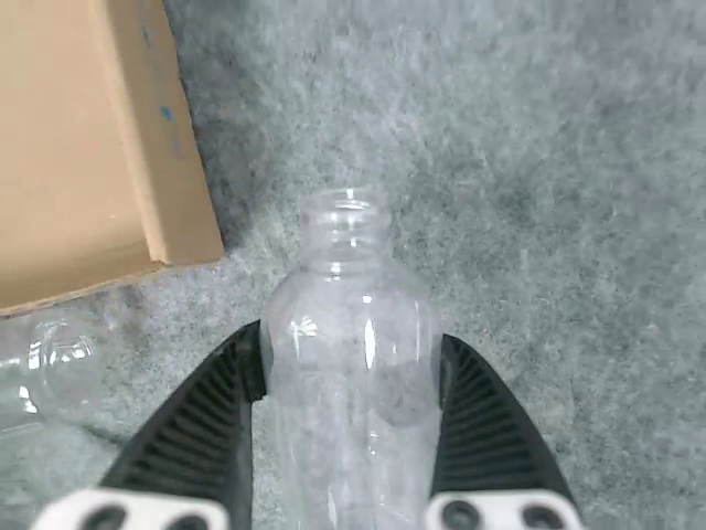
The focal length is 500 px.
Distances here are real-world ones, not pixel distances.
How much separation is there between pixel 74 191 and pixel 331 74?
0.374ft

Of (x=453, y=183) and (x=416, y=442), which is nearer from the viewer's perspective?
(x=416, y=442)

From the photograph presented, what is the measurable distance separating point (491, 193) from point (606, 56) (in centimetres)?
7.1

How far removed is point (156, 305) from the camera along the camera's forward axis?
0.660 feet

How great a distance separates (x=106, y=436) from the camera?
0.203 meters

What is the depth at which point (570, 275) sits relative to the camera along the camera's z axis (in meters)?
0.198

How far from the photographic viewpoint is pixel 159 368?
20.1 cm

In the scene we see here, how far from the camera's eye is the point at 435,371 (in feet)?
0.426

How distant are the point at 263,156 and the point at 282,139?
10mm

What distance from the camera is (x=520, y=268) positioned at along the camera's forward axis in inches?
7.79

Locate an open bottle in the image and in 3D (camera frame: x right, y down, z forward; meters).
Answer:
[348,292], at (0.000, 0.007, 0.129)

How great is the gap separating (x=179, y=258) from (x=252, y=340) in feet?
0.135

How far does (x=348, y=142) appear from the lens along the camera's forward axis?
7.88 inches

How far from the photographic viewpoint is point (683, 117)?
199 millimetres

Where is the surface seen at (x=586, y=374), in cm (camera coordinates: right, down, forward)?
(9.3, 4.4, 19.8)

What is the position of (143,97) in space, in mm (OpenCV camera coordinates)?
(-62, -50, 151)

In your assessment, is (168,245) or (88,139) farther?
(88,139)
